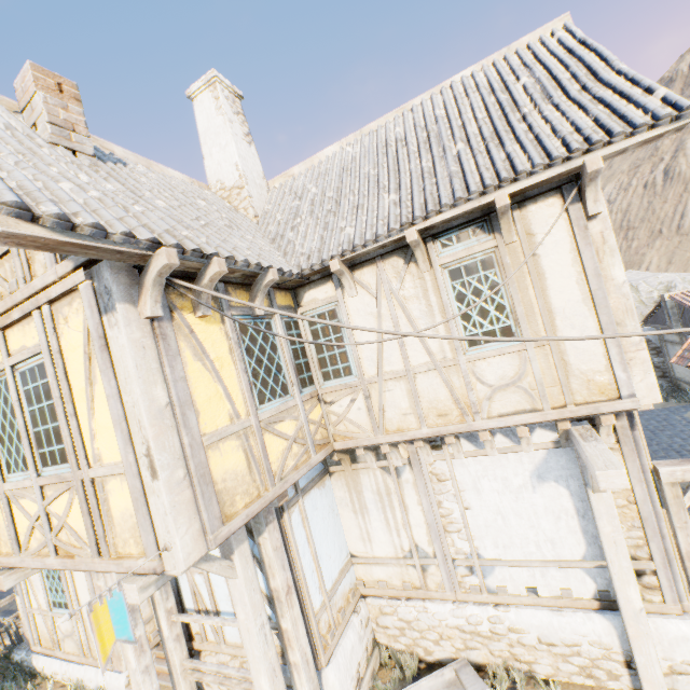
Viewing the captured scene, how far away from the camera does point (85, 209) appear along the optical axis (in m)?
2.89

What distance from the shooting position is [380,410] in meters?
5.53

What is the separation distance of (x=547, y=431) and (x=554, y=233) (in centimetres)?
284

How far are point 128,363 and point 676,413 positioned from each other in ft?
59.7

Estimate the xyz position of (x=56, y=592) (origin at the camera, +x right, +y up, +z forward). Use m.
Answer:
(-6.66, -5.71, 7.96)

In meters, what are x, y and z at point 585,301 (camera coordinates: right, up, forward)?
(3.01, 0.55, 4.32)

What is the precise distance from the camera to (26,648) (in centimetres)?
878

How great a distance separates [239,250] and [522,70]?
18.0 feet

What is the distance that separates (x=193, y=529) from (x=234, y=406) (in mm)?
1335

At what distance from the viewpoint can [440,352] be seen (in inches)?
201

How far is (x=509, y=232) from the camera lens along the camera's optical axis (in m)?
4.51

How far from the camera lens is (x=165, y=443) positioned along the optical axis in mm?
3336

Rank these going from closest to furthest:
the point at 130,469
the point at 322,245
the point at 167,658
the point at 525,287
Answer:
the point at 130,469, the point at 525,287, the point at 322,245, the point at 167,658

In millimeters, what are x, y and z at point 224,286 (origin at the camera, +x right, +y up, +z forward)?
(-1597, 780, 4582)

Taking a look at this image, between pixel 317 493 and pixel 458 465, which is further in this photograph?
pixel 317 493

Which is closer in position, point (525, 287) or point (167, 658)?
point (525, 287)

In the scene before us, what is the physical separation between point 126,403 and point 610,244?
5725 mm

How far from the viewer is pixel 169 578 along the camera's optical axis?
357 cm

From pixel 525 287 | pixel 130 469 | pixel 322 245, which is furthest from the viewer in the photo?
pixel 322 245

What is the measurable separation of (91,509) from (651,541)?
23.1ft

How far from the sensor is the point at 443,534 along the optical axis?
19.3ft

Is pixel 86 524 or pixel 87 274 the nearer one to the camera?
pixel 87 274

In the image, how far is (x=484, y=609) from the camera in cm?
559
